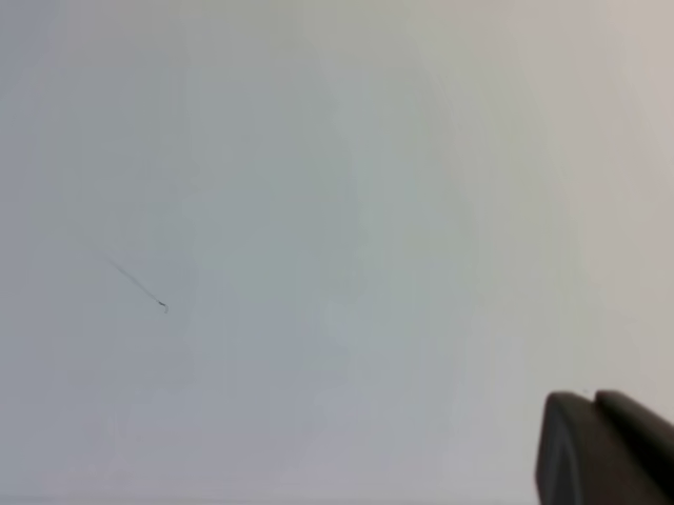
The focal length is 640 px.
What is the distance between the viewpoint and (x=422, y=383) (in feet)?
2.01

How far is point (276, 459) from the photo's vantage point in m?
0.61

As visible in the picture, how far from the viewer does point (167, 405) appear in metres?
0.59

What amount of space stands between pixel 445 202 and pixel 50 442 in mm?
419

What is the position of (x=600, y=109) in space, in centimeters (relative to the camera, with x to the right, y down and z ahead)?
(23.9, -14.0, 56.0)

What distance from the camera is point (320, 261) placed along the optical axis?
57.4cm

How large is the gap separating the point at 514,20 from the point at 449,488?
0.44m

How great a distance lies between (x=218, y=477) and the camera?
2.001 ft

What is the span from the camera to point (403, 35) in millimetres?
542

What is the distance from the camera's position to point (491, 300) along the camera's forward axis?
0.60 meters

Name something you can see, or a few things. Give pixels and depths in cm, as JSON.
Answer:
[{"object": "scratch", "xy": [154, 298], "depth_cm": 57.2}]

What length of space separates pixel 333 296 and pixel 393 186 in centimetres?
11.2

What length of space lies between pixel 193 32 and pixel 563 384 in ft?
1.50

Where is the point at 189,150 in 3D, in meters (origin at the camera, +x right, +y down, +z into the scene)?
(-0.117, -0.103, 0.549)

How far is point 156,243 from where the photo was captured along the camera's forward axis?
562 mm
